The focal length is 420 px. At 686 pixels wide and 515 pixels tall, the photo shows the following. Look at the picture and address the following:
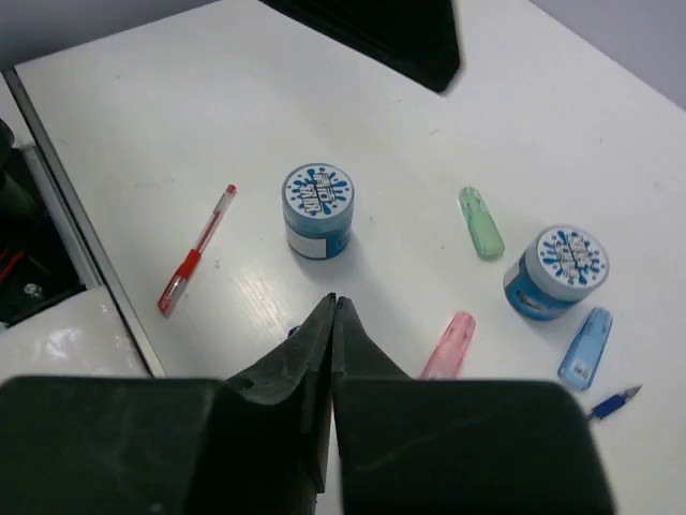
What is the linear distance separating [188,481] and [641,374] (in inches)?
17.65

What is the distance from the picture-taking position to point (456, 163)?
483 mm

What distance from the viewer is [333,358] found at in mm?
91

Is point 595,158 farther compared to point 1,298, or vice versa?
point 595,158

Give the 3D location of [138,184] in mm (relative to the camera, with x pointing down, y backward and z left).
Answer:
(-75, -444, 227)

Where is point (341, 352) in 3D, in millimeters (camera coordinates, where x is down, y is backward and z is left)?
(22, -94, 2)

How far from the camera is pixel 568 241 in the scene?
0.356 metres

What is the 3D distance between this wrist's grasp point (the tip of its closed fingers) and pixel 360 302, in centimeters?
24.5

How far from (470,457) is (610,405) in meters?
0.404

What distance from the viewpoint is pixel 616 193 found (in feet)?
1.561

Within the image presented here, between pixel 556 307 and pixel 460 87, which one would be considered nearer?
pixel 556 307

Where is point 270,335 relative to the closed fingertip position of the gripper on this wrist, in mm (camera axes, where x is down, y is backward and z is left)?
(52, -223, 66)

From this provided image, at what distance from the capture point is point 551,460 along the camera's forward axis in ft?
0.099

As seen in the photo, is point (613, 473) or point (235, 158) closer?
point (613, 473)

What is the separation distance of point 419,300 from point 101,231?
0.320 metres

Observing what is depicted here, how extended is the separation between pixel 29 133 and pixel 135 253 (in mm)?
208

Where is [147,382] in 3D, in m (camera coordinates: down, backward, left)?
(0.011, -0.035, 0.017)

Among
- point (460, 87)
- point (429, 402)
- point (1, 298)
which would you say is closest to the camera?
point (429, 402)

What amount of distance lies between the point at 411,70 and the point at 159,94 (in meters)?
0.469

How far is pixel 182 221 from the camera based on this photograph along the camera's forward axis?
1.391 feet

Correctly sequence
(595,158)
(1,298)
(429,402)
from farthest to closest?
1. (595,158)
2. (1,298)
3. (429,402)

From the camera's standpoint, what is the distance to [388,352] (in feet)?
1.219

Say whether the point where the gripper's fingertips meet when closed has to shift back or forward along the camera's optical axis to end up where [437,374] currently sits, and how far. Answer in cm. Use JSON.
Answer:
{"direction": "forward", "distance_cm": 20.3}

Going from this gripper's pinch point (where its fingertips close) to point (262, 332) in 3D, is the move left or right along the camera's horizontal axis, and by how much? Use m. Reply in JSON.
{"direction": "left", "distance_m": 0.074}

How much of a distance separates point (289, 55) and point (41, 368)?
45.5cm

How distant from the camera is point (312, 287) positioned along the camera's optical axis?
1.304 feet

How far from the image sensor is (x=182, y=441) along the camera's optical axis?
1.22 inches
